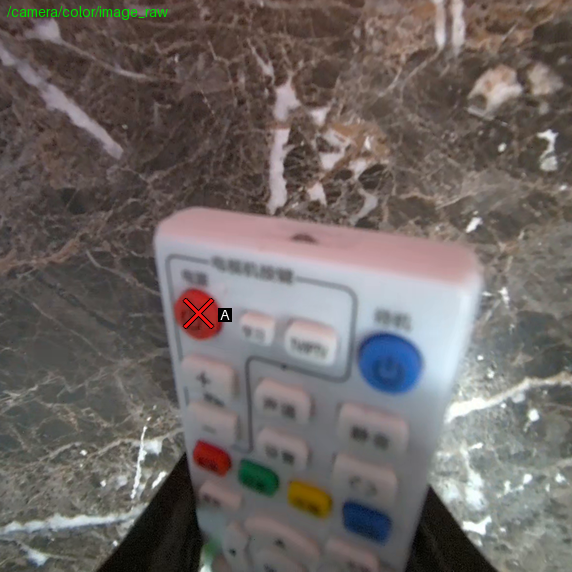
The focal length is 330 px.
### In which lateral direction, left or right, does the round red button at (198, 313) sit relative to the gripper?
left

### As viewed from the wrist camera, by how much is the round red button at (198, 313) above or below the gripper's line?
5.8 centimeters up

